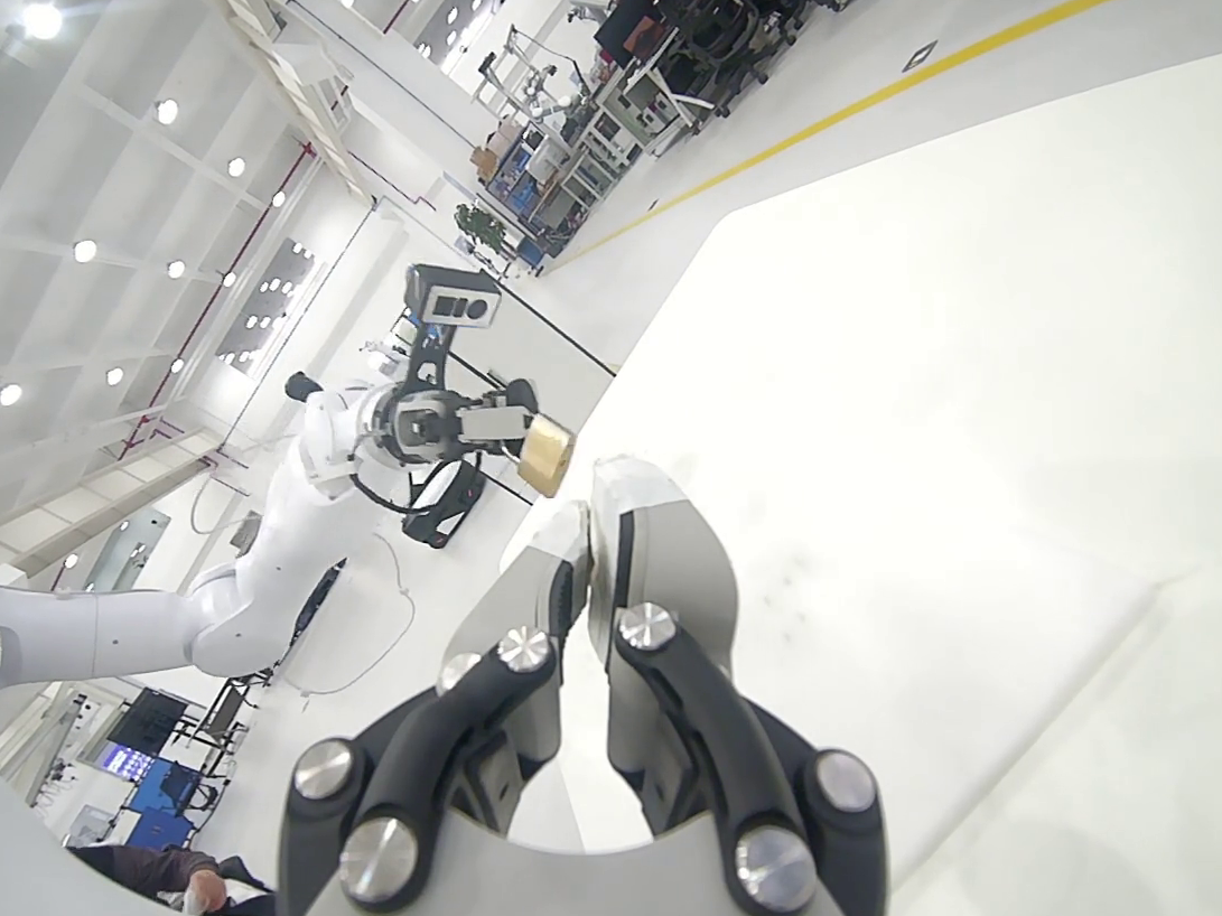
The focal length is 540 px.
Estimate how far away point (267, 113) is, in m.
5.127
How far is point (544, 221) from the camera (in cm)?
613.5
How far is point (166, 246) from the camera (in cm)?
483.5
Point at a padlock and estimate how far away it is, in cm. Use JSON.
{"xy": [546, 454], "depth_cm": 33.2}
